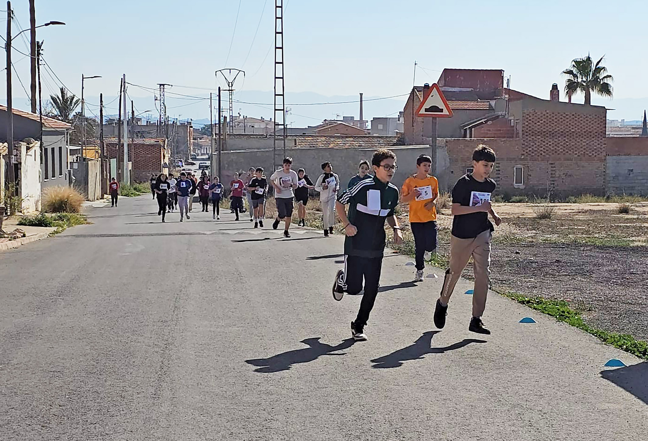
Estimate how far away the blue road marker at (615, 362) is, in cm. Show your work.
Opposite edges: (604, 364), (625, 364)
Physical size across the view ≈ 17.4 cm
Size in pixels = 625 - 604 = 21 px
Focal length ≈ 800 px
Depth = focal length · physical size / size in pixels = 800 · 17.4 / 21 = 662.9 cm
